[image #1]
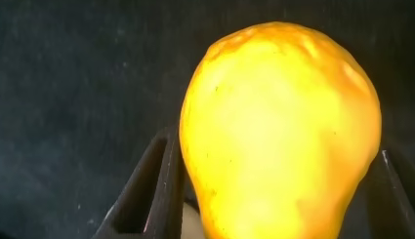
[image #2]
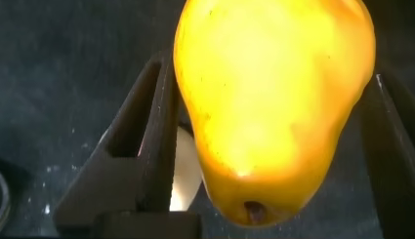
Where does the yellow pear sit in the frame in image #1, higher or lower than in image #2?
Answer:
Lower.
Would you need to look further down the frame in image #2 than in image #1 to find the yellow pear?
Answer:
No.
